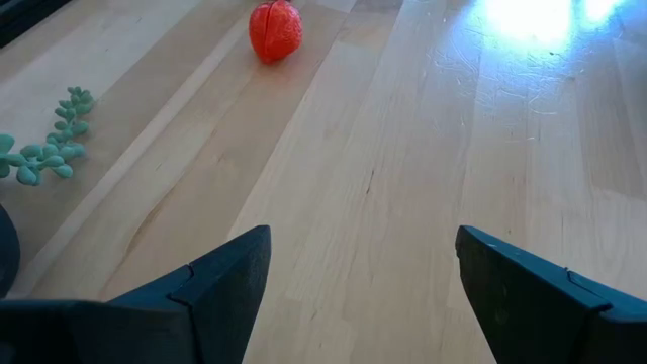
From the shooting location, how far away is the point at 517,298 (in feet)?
0.231

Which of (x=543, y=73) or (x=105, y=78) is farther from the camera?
(x=543, y=73)

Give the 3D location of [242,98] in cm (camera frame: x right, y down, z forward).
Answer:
(-6.8, -7.0, 26.3)

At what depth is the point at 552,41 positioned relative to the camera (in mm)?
358

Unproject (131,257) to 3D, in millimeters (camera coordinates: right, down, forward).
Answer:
(-112, 42, 187)

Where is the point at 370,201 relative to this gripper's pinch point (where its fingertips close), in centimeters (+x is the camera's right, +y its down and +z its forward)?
(2.0, -0.8, 11.8)

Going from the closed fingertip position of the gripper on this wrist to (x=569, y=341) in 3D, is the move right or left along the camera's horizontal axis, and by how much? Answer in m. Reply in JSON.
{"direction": "right", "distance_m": 0.032}

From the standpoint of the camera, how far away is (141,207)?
0.204m

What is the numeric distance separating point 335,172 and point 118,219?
0.142 metres

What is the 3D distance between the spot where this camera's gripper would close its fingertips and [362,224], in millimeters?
109

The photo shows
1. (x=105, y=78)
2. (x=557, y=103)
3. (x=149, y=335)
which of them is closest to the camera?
(x=149, y=335)

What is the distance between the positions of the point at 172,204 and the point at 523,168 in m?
0.263

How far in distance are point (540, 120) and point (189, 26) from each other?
33.1cm

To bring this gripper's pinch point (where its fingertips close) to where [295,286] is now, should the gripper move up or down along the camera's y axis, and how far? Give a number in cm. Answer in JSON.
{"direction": "down", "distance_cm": 4.0}

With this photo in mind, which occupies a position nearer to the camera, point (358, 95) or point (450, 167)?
point (450, 167)

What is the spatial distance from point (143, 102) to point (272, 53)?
0.109 m

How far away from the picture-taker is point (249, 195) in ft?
0.716

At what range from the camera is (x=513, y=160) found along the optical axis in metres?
0.264

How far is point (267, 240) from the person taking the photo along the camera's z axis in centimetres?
10.5

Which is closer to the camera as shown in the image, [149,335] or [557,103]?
[149,335]

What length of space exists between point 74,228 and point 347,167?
17.6 cm

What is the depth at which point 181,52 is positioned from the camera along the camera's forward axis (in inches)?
11.12

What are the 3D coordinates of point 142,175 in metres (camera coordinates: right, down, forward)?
(-0.122, -0.007, 0.216)

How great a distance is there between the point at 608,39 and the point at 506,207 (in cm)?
29.6

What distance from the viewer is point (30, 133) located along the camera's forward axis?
0.221 m

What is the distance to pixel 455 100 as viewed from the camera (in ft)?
0.963

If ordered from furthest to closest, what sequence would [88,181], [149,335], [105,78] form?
[105,78]
[88,181]
[149,335]
